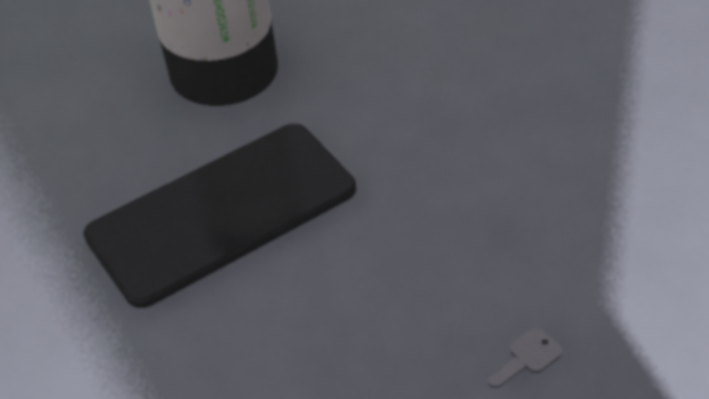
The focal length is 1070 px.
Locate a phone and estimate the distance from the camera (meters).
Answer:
(217, 214), 0.661 meters

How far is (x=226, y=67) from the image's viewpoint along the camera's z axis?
715 millimetres

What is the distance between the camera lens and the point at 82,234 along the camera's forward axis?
0.668 metres

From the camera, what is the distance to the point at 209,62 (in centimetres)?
71.1

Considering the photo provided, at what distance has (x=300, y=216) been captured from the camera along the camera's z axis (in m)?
0.656

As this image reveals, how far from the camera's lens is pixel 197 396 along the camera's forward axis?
0.583 m

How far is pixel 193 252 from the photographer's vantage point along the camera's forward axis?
641 millimetres
